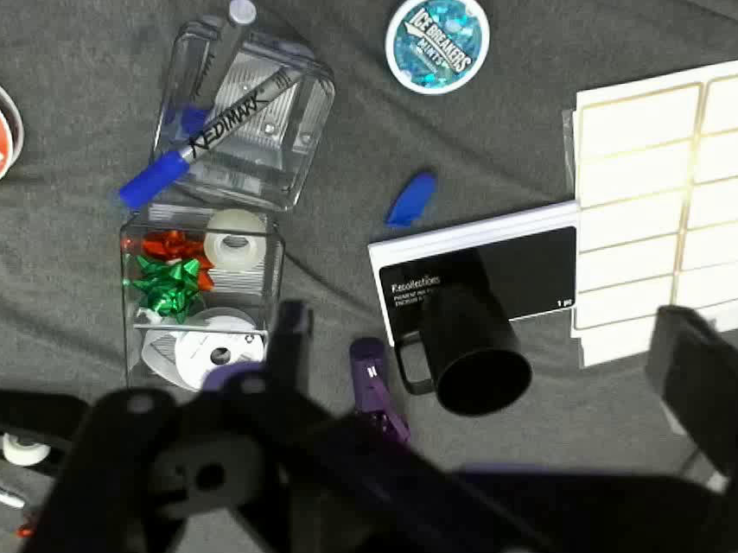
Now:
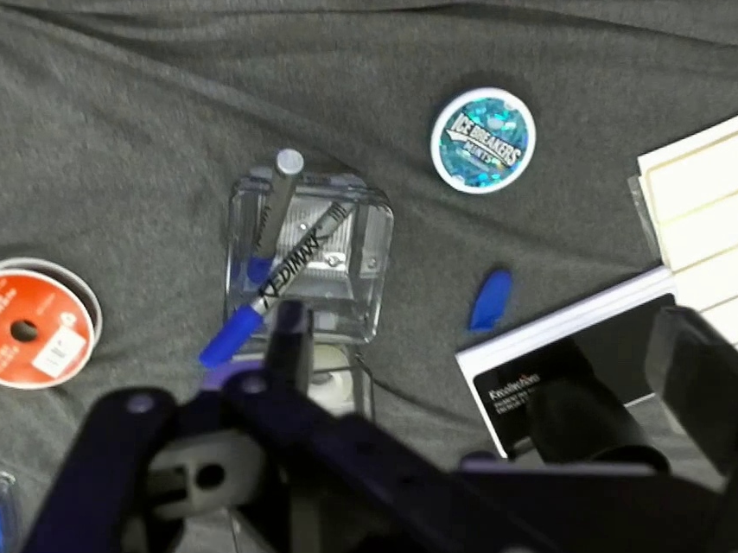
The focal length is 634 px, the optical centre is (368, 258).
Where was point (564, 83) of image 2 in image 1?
[527, 2]
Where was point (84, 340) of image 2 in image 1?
[1, 155]
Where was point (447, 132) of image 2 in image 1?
[404, 24]
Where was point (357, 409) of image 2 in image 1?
[265, 280]
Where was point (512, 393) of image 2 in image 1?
[412, 290]
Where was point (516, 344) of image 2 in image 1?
[426, 245]
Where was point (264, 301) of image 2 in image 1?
[193, 151]
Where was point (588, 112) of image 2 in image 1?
[542, 37]
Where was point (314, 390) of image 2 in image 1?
[229, 253]
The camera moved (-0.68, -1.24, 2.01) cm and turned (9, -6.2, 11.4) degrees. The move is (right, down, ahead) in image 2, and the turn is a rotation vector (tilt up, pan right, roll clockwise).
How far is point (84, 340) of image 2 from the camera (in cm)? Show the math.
Match in image 1: (1, 155)
Lens distortion: small
With the camera's turn undone = (1, 155) rotated by (-9, 6.2, -11.4) degrees = (86, 321)
Shift in y = 321 - 340 = -19 px
Pixels from centre = 321 - 258 = 63 px
Depth = (focal length × move down - pixels from centre × move ahead) / shift = (634 × (-1.24) - 63 × 2.01) / (-19) = (-786.16 - 126.63) / (-19) = -912.79 / (-19) = 48.0 cm
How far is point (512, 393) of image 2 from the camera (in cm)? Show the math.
Match in image 1: (412, 290)
Lens distortion: small
With the camera's turn undone = (412, 290) rotated by (-9, 6.2, -11.4) degrees = (499, 375)
Shift in y = 375 - 393 = -18 px
Pixels from centre = 375 - 258 = 117 px
Depth = (focal length × move down - pixels from centre × move ahead) / shift = (634 × (-1.24) - 117 × 2.01) / (-18) = (-786.16 - 235.17) / (-18) = -1021.33 / (-18) = 56.7 cm
